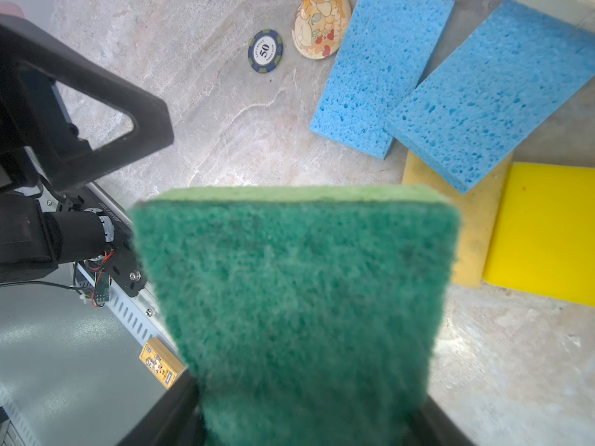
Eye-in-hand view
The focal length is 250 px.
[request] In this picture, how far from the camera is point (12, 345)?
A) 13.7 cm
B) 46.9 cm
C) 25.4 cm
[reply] B)
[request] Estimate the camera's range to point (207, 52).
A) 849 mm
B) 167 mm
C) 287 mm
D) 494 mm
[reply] C)
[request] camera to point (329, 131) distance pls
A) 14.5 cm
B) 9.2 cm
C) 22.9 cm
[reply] C)
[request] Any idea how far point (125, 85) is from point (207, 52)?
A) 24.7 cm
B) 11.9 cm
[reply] A)
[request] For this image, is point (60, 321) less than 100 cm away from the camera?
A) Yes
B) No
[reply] A)
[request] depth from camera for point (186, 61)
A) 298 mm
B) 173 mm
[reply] A)
